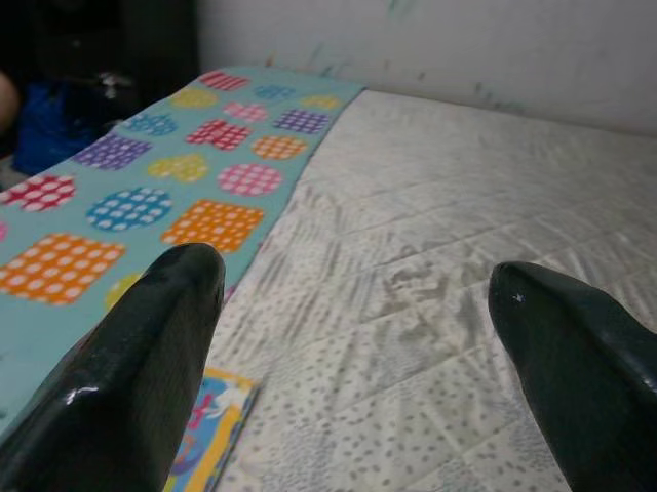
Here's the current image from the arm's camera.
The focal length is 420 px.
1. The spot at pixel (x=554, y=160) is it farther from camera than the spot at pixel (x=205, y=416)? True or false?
true
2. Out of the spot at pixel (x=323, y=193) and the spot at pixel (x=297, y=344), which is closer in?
the spot at pixel (x=297, y=344)
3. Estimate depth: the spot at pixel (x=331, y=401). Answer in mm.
464 mm
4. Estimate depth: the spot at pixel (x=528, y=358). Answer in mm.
84 mm
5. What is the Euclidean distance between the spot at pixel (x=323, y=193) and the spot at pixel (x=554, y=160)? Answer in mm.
632 mm
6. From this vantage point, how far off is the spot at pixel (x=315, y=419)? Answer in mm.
446 mm
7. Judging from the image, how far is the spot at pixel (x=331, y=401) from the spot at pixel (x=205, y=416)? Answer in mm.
135 mm
